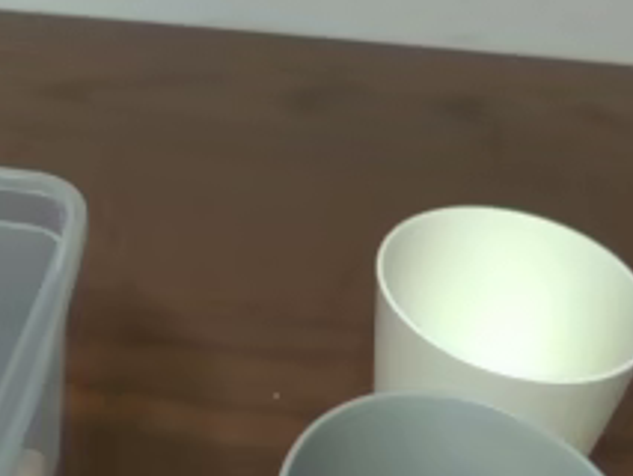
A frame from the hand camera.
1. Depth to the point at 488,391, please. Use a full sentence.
In camera coordinates, the point at 488,391 has a depth of 251 mm.
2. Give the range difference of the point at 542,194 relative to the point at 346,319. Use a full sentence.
Compared with the point at 346,319, the point at 542,194 is farther from the lens by 93 mm.
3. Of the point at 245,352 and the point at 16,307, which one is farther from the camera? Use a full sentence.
Between the point at 16,307 and the point at 245,352, the more distant from the lens is the point at 245,352.
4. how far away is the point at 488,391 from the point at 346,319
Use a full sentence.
A straight line from the point at 346,319 to the point at 488,391 would be 135 mm long.
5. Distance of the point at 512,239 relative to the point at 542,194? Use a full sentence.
The direct distance between the point at 542,194 and the point at 512,239 works out to 177 mm.
